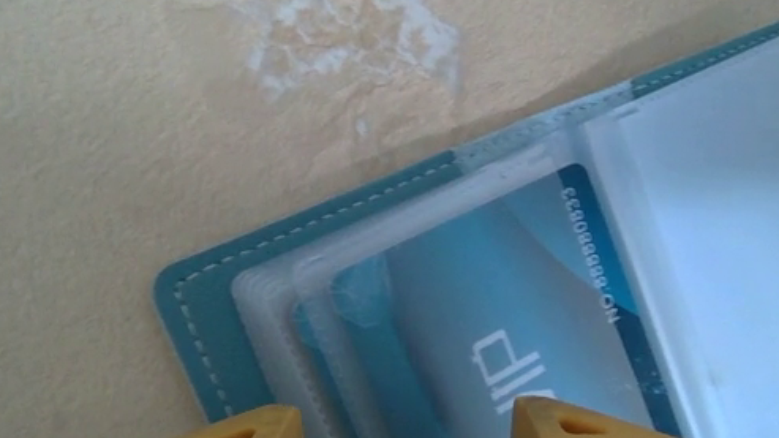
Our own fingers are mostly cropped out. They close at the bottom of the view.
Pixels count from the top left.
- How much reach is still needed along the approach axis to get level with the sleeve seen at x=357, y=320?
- 0.012 meters from the fingertips.
